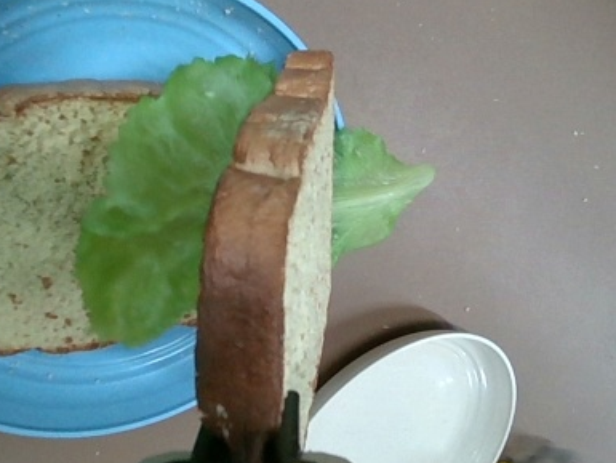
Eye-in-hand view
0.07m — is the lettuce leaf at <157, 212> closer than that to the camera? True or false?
False
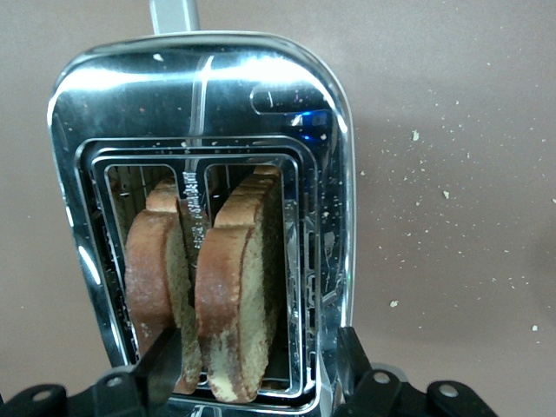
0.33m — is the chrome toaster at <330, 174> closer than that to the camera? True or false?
True
